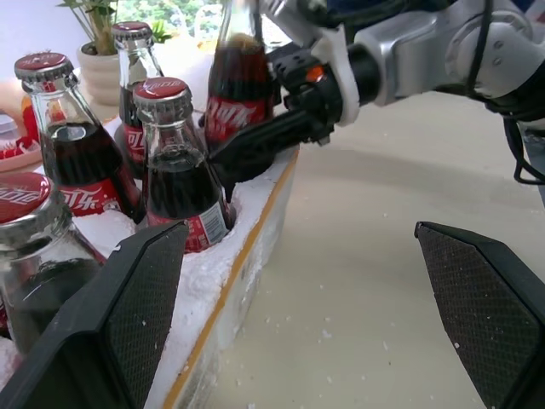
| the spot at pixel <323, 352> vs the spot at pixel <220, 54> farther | The spot at pixel <323, 352>. |
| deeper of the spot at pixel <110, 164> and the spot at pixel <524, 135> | The spot at pixel <524, 135>. |
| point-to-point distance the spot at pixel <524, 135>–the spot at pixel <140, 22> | 32.4 cm. |
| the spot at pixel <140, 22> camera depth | 25.1 cm. |
